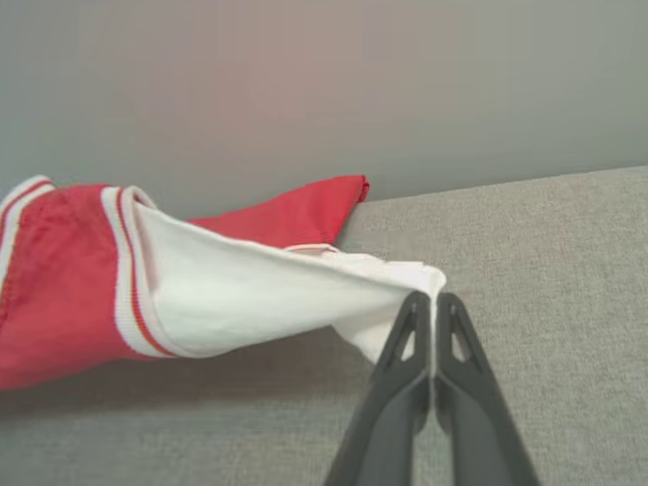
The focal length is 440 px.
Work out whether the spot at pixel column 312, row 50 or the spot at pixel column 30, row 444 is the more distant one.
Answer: spot at pixel column 312, row 50
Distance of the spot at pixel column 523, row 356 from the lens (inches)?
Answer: 7.9
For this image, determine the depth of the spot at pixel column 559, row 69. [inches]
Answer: 15.2
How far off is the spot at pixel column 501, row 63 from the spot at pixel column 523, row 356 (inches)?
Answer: 12.2
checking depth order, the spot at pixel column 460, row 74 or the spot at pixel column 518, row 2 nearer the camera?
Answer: spot at pixel column 518, row 2
